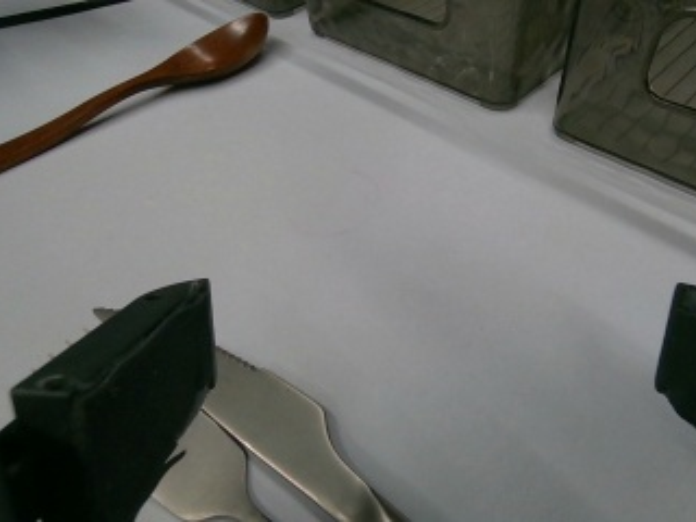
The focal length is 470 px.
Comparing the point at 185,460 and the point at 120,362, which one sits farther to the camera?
the point at 185,460

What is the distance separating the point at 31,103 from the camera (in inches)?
11.16

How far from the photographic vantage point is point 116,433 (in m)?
0.06

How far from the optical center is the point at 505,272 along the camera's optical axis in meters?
0.16

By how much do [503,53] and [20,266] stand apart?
0.717ft

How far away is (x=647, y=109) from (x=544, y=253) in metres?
0.07

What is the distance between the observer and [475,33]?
204mm

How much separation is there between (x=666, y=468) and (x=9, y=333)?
21.1cm

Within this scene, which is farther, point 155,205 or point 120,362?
point 155,205

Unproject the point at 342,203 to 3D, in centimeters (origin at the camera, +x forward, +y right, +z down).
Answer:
(19.3, -0.2, -2.3)

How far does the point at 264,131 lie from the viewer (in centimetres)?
23.3

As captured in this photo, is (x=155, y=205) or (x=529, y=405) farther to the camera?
(x=155, y=205)

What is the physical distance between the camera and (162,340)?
0.07 metres

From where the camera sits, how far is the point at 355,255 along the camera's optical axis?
175 millimetres

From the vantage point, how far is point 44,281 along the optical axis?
0.625 feet

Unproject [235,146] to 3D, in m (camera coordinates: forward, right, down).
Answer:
(0.228, -0.052, -0.054)

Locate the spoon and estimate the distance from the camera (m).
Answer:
(103, 101), 0.254 m

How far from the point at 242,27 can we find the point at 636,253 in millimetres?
233
